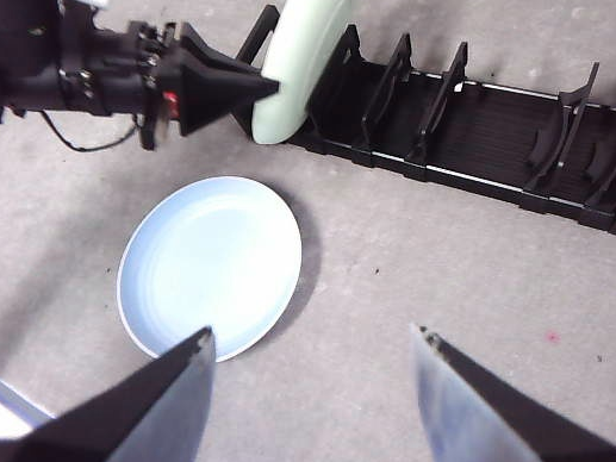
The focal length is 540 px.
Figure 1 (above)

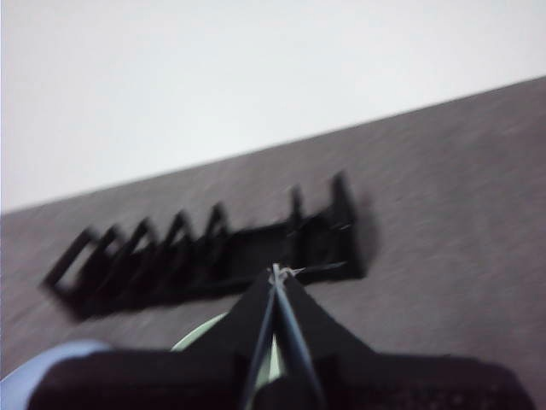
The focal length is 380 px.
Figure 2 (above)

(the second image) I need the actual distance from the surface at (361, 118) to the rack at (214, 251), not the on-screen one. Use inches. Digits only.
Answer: 17.0
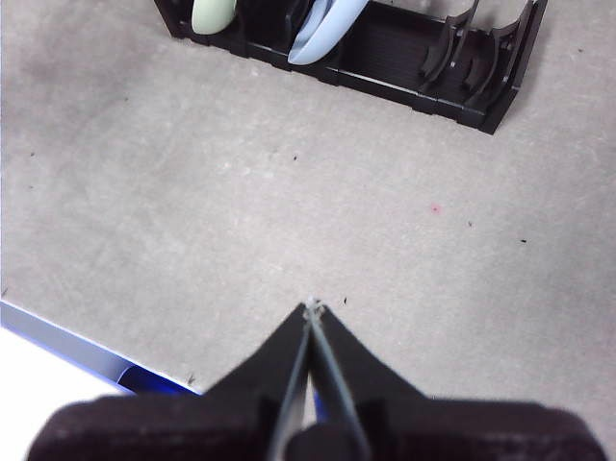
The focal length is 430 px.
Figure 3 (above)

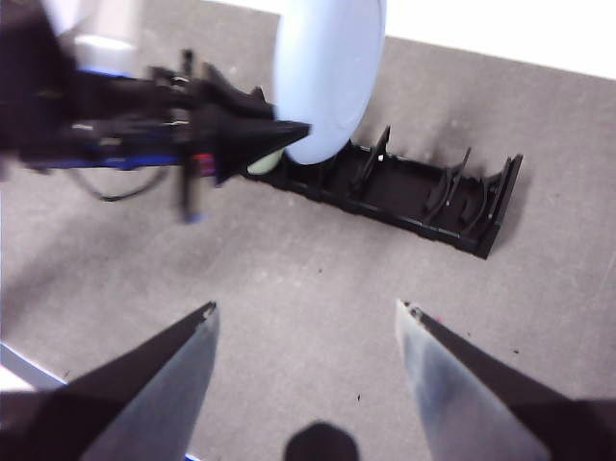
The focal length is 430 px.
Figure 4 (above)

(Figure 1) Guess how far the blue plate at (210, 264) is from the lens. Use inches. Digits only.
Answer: 22.2
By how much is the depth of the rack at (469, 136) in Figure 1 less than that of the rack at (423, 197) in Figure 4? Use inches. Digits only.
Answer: 3.6
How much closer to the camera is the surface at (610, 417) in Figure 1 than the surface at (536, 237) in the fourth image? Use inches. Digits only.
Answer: 6.8
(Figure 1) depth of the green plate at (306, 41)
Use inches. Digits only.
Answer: 16.6
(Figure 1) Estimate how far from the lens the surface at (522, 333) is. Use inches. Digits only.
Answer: 17.5
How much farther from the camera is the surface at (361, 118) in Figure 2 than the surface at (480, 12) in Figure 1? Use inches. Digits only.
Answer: 7.3
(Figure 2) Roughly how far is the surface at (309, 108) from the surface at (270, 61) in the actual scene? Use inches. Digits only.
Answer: 4.6
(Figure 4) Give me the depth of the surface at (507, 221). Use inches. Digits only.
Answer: 23.3
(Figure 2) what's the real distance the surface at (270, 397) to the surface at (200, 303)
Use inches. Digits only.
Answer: 16.7
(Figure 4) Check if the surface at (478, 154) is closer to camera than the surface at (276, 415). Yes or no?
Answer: No.
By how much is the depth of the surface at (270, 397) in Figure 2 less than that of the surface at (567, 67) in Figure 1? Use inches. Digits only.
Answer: 17.6
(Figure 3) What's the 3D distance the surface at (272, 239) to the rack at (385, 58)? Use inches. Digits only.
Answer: 9.8
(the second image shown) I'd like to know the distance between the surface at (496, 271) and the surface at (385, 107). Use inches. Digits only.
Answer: 17.6
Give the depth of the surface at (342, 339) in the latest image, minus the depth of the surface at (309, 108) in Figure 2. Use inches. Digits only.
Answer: -10.0
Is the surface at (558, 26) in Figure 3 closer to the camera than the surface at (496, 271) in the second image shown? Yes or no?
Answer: No.
